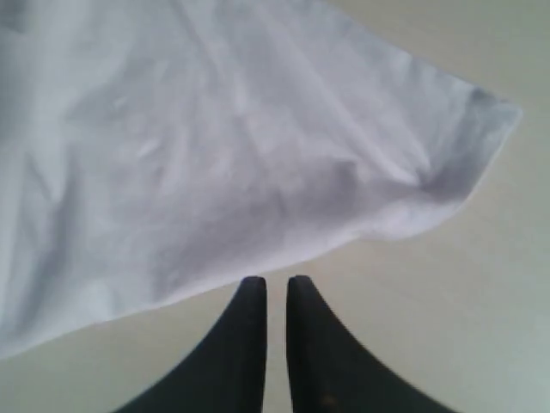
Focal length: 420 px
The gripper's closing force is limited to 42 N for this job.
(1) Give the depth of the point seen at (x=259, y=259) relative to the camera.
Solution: 9.0 inches.
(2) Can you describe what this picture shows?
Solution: A wrinkled white cloth lies on a plain pale surface, with two dark gripper fingers in front of it.
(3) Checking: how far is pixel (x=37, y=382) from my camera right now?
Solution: 9.1 inches.
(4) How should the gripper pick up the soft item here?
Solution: Pinch it gently by an edge or corner.
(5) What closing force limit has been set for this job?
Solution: 42 N
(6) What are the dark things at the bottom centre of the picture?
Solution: They are the two fingers of the gripper.
